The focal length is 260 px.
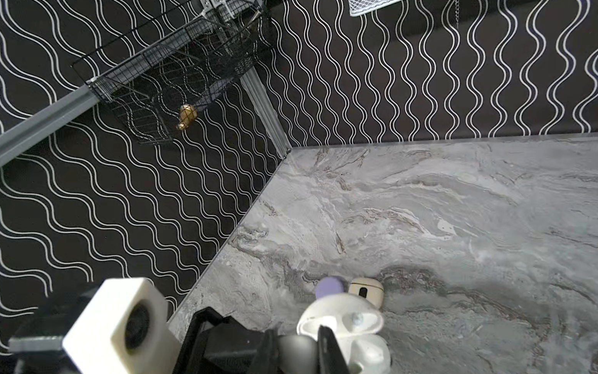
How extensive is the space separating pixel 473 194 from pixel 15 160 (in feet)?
2.47

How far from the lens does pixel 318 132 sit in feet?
2.63

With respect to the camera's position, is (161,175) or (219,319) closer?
(219,319)

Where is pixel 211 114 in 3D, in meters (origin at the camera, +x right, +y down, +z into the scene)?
(-0.229, -0.176, 0.683)

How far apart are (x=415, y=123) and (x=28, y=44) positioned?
743 mm

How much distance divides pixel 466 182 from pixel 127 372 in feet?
1.80

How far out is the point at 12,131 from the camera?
370 mm

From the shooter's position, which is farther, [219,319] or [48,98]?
[48,98]

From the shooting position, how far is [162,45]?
54.8 centimetres

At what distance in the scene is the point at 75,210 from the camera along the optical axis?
0.46 m

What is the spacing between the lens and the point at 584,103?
1.520ft

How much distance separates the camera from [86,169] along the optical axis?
46.8 centimetres

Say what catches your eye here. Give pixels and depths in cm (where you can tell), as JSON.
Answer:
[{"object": "white earbud", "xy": [298, 354], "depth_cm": 9.0}, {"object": "lavender case", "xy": [328, 286], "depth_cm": 42.5}, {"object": "cream case", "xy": [365, 291]}]

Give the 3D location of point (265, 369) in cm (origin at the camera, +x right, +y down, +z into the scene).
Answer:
(-0.9, 4.8, 7.0)

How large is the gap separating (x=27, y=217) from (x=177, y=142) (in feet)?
0.95

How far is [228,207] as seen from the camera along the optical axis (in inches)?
28.75

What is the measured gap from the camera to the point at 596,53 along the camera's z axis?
421mm

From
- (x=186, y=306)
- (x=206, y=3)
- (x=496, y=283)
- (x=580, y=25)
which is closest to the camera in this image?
(x=496, y=283)
